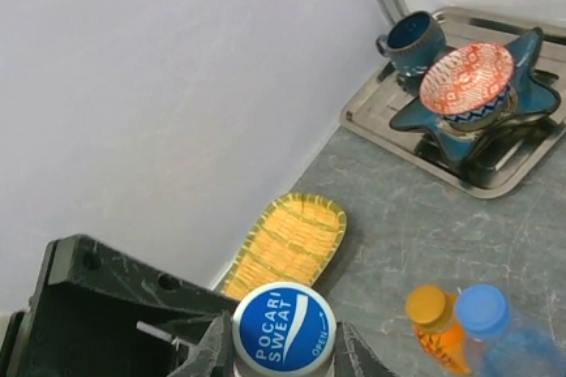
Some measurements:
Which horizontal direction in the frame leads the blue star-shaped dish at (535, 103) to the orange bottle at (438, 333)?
Left
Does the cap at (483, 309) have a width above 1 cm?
Yep
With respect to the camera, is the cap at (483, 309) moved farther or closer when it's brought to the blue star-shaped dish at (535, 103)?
Farther
